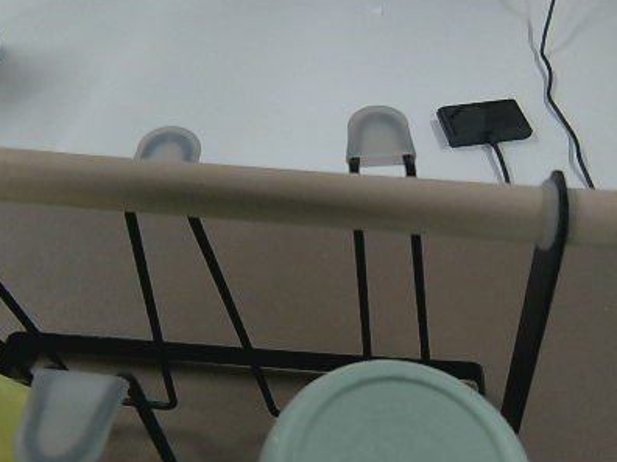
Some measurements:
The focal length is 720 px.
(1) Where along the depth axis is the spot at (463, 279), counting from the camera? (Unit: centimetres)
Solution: ~38.2 centimetres.
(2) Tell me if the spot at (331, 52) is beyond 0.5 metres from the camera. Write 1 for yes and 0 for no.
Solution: 1
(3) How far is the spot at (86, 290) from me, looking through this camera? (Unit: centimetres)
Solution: ~39.4 centimetres.
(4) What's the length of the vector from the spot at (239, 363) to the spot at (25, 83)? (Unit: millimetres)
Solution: ~490 millimetres.
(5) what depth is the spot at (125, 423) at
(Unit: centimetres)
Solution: ~33.3 centimetres.
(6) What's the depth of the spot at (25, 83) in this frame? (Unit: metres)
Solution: ~0.722 metres.
